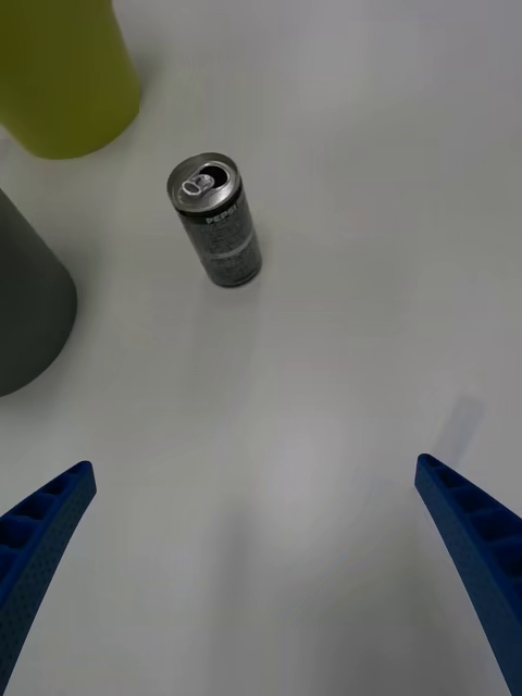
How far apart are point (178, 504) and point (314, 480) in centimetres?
10.2

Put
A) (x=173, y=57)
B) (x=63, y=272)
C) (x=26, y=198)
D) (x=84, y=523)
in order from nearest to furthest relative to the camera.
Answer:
(x=84, y=523) → (x=63, y=272) → (x=26, y=198) → (x=173, y=57)

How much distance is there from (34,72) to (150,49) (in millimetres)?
204

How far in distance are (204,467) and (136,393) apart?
3.43 inches

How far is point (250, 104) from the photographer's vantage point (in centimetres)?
46.5

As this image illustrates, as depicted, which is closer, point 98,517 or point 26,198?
point 98,517

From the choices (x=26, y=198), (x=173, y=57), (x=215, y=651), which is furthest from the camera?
(x=173, y=57)

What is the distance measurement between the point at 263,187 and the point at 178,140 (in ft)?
0.40

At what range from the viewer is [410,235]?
1.220 feet

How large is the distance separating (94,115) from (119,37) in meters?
0.08

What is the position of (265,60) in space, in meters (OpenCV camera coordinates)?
(0.007, -0.335, 0.489)

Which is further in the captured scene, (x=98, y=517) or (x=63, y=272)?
(x=63, y=272)

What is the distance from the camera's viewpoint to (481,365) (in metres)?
0.32

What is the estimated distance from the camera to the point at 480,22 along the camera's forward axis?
0.46 meters

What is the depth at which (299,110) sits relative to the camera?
0.45m

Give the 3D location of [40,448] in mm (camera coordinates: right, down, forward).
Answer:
(-181, 81, 351)

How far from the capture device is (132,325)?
382 millimetres

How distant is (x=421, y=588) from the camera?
0.27m

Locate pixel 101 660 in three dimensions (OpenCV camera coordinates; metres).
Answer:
(-0.107, 0.211, 0.287)

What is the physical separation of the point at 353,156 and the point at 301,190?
2.51 inches

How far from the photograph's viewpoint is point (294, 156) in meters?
0.43

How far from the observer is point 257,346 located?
355 mm

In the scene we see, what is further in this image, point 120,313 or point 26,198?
point 26,198
